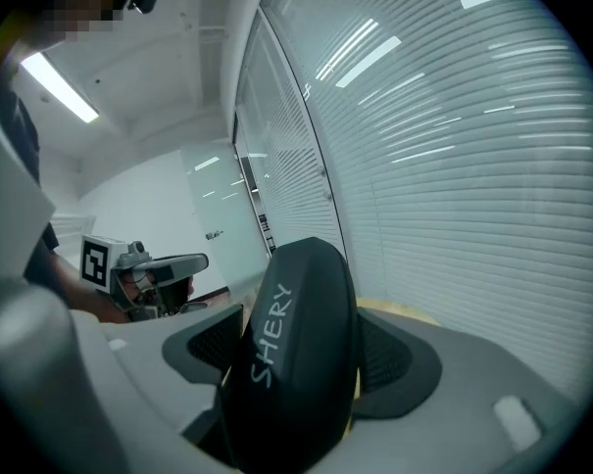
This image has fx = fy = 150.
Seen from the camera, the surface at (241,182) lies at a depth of 2097 mm.
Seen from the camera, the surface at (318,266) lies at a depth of 99 mm.
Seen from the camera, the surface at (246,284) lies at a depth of 2338 mm.
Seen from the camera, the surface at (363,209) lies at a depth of 433 mm.
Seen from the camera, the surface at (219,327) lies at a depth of 74 mm.
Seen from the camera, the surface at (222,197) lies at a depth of 2031 mm.
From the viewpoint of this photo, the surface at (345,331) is 82 mm away.
